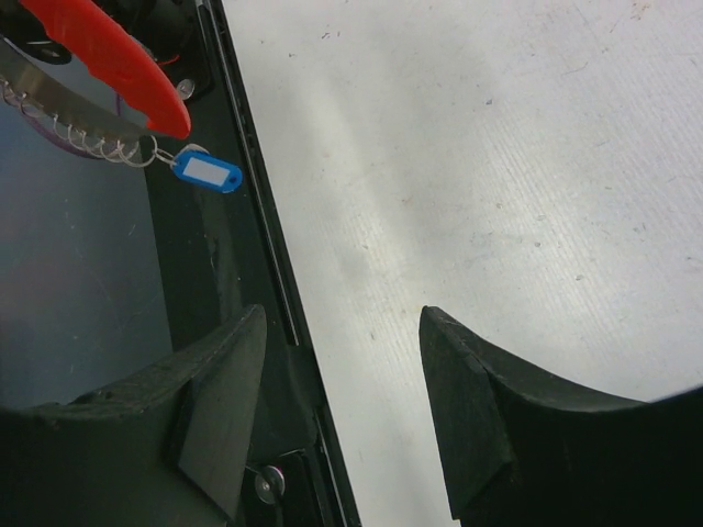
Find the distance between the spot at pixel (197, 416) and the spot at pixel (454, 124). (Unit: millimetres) ~354 millimetres
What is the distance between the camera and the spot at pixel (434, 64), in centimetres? ~39.9 centimetres
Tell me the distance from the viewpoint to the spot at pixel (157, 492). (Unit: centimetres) ~6.7 centimetres
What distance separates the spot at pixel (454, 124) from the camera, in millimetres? ~379 millimetres
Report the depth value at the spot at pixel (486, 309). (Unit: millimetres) ~336 millimetres
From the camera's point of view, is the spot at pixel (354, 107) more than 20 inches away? no
